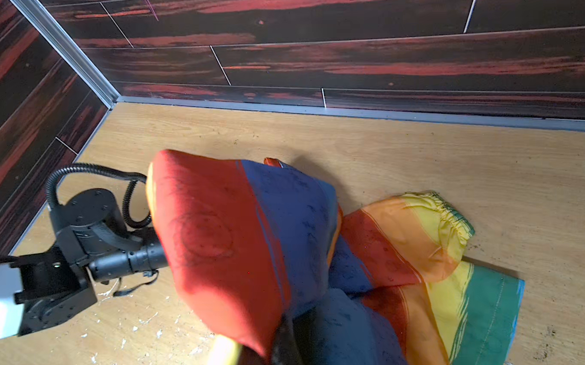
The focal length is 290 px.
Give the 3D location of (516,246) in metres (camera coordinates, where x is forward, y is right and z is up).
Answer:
(0.459, 0.309, -0.083)

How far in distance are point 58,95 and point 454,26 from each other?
2.908 feet

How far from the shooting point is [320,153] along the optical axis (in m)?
0.59

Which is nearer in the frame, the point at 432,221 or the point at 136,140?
the point at 432,221

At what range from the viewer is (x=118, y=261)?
12.78 inches

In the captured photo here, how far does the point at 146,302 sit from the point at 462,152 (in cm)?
60.8

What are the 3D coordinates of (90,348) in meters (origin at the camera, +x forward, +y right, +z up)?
(0.472, -0.355, -0.272)

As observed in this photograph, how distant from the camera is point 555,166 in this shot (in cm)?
50.4

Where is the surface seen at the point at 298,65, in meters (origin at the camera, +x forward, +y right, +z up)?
(0.563, 0.009, 0.215)

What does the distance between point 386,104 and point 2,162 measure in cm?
88.4

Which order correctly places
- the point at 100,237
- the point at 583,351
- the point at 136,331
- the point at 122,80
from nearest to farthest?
the point at 100,237, the point at 583,351, the point at 136,331, the point at 122,80

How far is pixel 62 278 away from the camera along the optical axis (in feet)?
0.95

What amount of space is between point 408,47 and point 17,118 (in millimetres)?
861

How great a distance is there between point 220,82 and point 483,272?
0.59 metres

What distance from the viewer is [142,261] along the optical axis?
1.095 feet

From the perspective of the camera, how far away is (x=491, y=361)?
15.62 inches

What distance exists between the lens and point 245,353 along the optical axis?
0.08m

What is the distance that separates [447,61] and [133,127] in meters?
0.72

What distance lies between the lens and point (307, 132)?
2.036 feet

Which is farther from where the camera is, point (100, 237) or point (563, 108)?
point (563, 108)

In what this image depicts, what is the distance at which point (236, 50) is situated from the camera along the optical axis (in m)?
0.57

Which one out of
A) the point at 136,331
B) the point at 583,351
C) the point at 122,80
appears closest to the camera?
the point at 583,351
